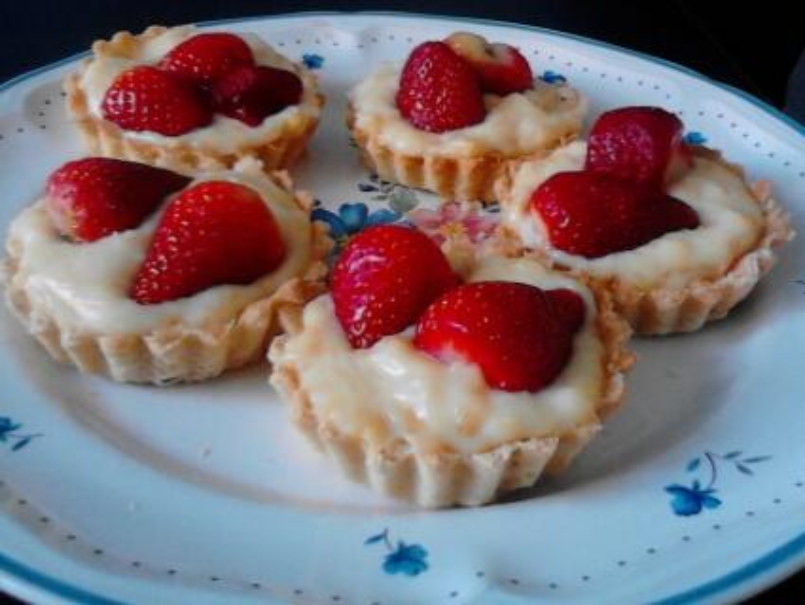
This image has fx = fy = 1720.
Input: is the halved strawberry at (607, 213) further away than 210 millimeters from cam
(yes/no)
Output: yes
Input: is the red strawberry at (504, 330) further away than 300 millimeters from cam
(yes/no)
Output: yes
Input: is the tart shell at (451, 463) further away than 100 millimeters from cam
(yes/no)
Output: yes
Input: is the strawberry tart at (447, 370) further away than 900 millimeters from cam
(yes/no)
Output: no
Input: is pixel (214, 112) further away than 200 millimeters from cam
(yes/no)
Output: yes
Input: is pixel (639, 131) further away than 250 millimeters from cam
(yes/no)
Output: yes
